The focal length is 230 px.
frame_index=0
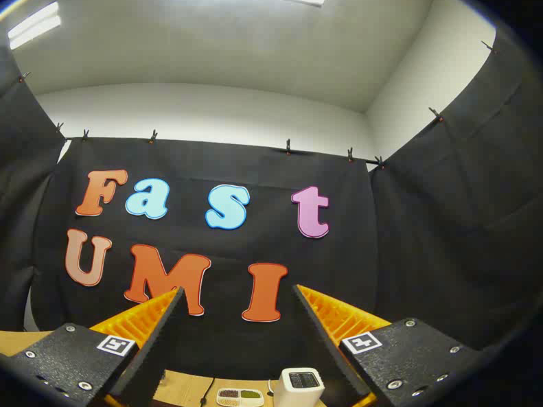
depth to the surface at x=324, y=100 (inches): 89.2
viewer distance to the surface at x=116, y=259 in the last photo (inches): 27.5
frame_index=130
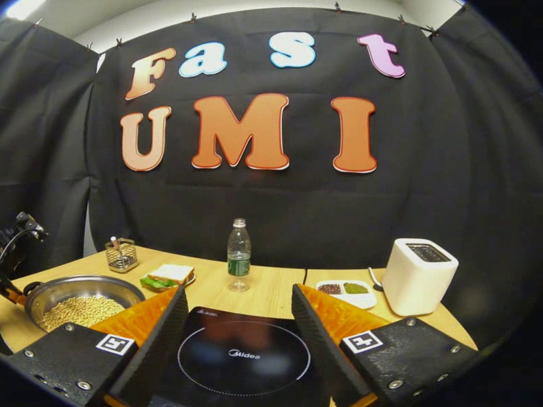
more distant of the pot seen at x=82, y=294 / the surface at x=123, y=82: surface at x=123, y=82
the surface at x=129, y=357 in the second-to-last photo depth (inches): 2.0
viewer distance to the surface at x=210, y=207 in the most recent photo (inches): 31.0
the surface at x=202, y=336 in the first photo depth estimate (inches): 25.2
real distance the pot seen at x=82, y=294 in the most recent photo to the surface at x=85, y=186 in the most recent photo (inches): 29.1
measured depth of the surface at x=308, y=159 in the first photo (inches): 40.0
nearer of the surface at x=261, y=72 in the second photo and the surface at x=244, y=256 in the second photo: surface at x=244, y=256 in the second photo
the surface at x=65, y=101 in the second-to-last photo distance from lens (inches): 56.0
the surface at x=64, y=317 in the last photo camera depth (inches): 9.8
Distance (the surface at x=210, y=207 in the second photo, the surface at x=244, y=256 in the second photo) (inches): 13.4
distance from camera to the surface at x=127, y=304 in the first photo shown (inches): 25.2
